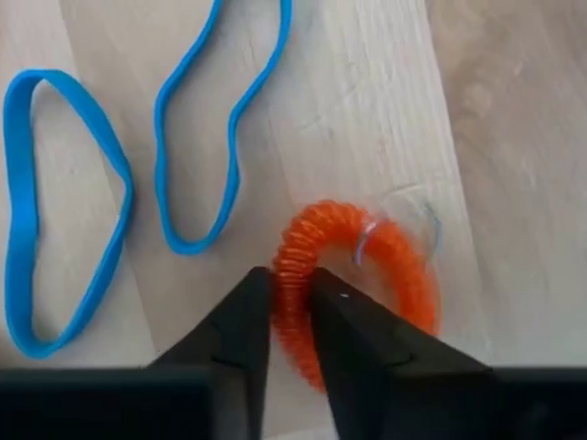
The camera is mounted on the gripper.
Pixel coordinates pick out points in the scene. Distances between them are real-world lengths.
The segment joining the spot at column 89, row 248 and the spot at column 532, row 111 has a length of 0.117 meters.
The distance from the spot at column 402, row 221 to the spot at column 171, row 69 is 0.069 meters.
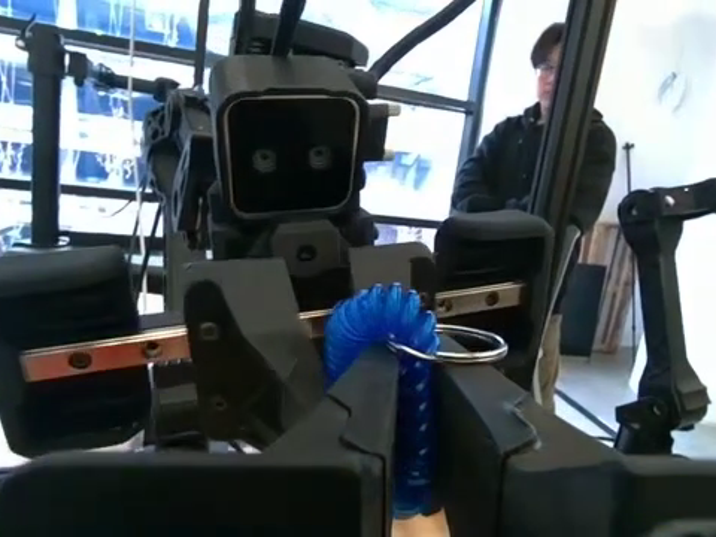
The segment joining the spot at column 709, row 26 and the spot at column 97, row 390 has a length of 3.587 meters.
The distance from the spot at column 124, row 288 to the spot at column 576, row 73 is 0.481 meters.
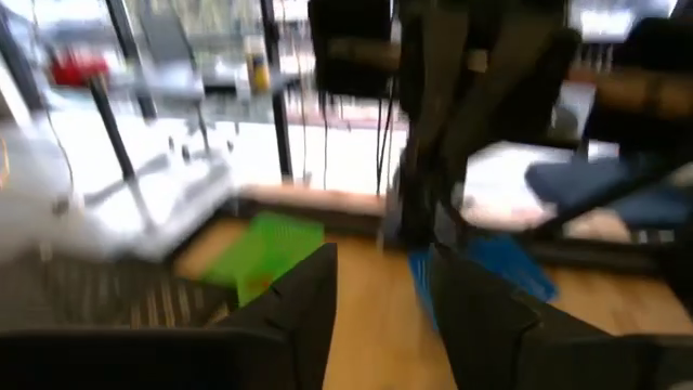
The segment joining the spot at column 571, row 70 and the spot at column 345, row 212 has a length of 0.513 meters.
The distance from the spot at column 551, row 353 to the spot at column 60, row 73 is 2.732 meters.
